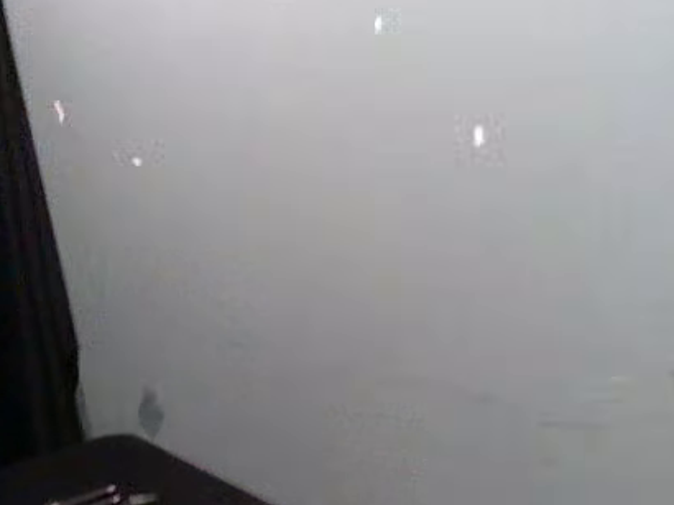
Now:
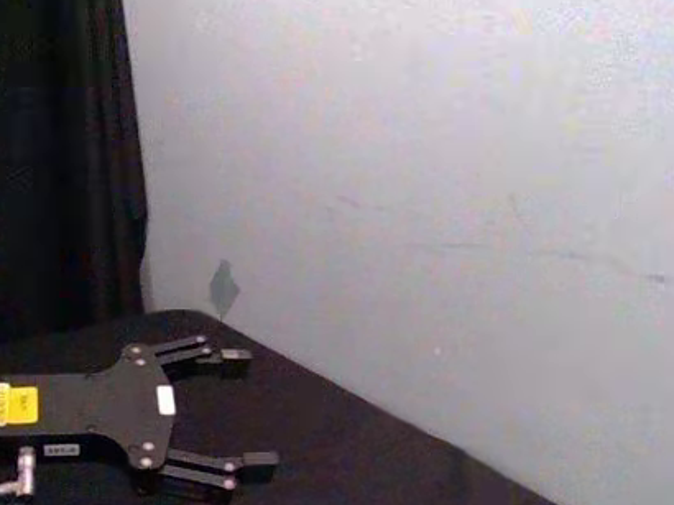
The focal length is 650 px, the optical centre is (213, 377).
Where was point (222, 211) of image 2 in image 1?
[142, 346]
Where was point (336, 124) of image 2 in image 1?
[225, 274]
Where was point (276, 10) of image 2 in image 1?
[166, 182]
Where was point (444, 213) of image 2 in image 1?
[320, 347]
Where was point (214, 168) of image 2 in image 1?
[131, 309]
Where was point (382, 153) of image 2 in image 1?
[264, 298]
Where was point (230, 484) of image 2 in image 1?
out of view
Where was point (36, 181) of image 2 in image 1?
out of view
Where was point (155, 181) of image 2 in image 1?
[81, 320]
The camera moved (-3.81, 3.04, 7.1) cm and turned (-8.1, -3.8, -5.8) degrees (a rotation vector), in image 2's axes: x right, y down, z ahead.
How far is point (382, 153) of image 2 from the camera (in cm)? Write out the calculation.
Same point in image 1: (264, 298)
Lens distortion: small
With the camera's turn undone = (264, 298) rotated by (8.1, 3.8, 5.8) degrees = (322, 210)
Disparity in x = 322 - 382 = -60 px
Pixels from centre = 322 - 213 = 109 px
Depth = (focal length · move right - pixels from centre · move ahead) / disparity = (650 · (-3.81) - 109 · 7.1) / (-60) = (-2476.5 - 773.9) / (-60) = -3250.4 / (-60) = 54.2 cm
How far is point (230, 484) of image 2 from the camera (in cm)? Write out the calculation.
Same point in image 1: out of view, so can't triangulate
Depth by eye ≈ 31.9 cm
